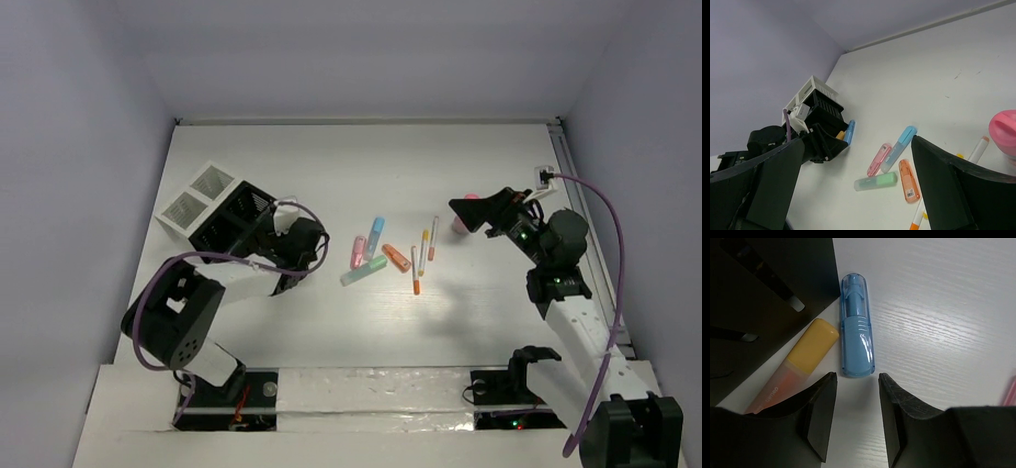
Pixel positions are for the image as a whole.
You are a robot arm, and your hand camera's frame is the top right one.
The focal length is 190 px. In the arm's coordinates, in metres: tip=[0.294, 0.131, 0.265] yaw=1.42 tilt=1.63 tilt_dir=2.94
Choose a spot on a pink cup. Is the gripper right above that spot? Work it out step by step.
Pink cup: at (1003, 127)
Going straight down, the gripper lands at: (965, 214)
Offset right in the image ≈ 0.097 m
Offset up in the image ≈ 0.033 m
Image right, in the arm's axes = (cos(yaw), sin(yaw)) = (cos(1.42), sin(1.42)) = (0.150, 0.989)
Image up, in the arm's axes = (-sin(yaw), cos(yaw)) = (-0.989, 0.150)
Move = offset right × image right + offset up × image up = 0.097 × (0.150, 0.989) + 0.033 × (-0.989, 0.150) = (-0.018, 0.101) m
New position = tip + move = (0.294, 0.131) + (-0.018, 0.101) = (0.276, 0.232) m
Distance to move = √((-0.018)² + 0.101²) = 0.103 m
Lined up (within 0.02 m)? 0.103 ≥ 0.02, so no
